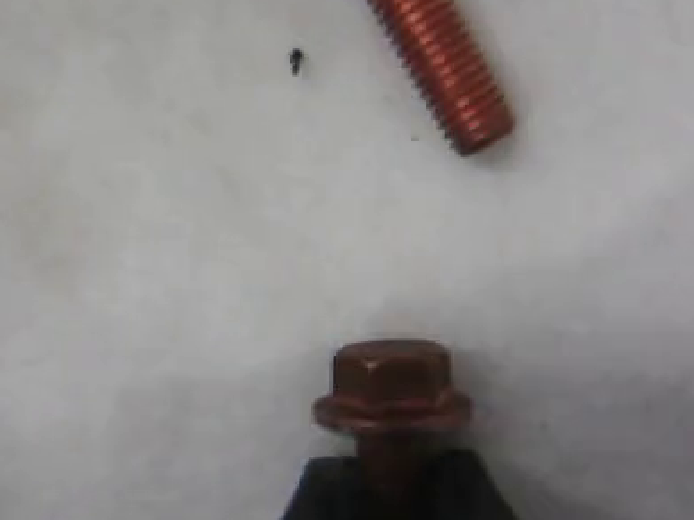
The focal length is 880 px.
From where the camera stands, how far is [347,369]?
107mm

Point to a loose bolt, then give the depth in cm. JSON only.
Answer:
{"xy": [428, 34], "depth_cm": 10.3}

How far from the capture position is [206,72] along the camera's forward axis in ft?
0.383

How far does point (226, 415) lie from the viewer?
121 millimetres

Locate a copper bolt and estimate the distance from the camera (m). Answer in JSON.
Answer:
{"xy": [390, 395], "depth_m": 0.104}

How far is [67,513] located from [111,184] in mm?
47

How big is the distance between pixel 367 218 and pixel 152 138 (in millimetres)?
31

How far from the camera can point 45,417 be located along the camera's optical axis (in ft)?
0.409

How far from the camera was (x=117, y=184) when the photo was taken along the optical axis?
12.0cm

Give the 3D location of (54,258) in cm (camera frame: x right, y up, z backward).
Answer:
(-4.0, 0.0, -12.2)

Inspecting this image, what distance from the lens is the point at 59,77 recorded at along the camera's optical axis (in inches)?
4.72

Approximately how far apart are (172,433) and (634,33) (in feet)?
0.266

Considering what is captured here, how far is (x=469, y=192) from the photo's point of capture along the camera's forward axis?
113 millimetres

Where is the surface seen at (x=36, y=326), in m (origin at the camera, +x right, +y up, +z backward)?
(-0.043, -0.009, -0.124)

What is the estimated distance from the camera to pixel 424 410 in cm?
10.3
